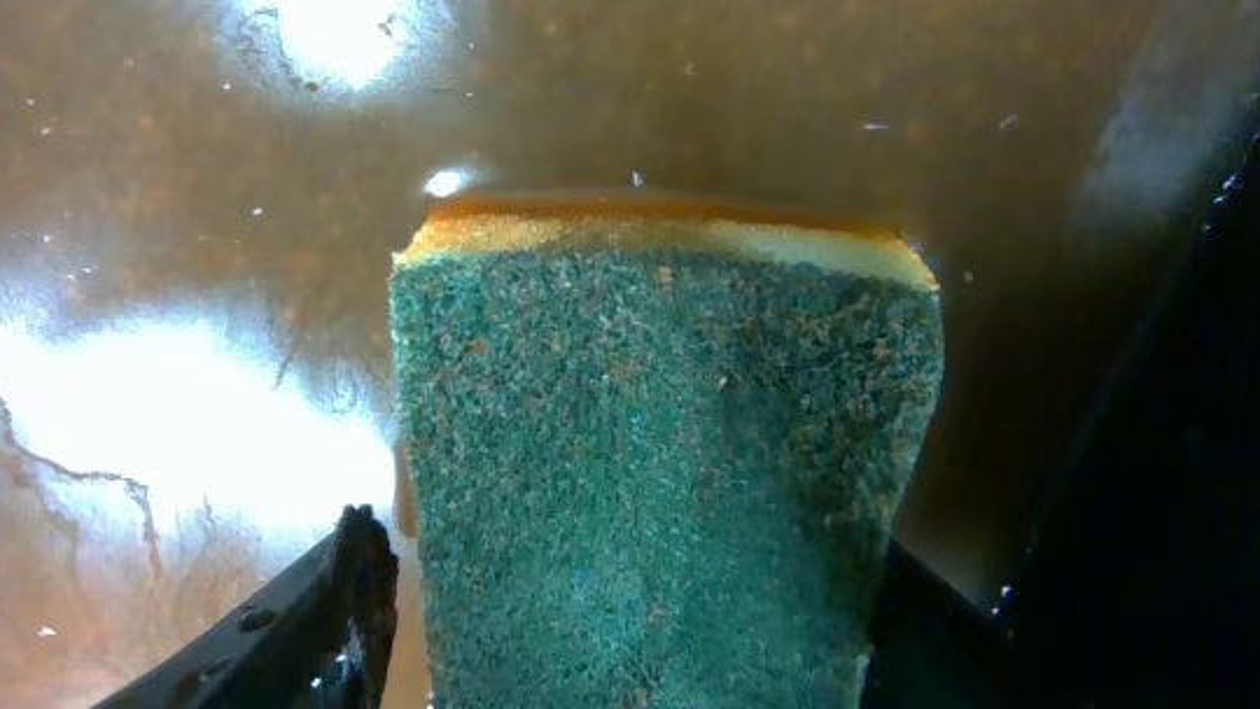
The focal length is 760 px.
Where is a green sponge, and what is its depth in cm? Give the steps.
Pixel: (666, 462)
Opposite edges: (402, 448), (920, 448)
Apparent size = 920 − 402 = 518 px
True size ≈ 5.3 cm
Depth = focal length × true size / apparent size = 760 × 5.3 / 518 = 7.8 cm
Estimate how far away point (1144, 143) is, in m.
0.095
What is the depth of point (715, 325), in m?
0.073
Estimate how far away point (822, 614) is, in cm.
8.1
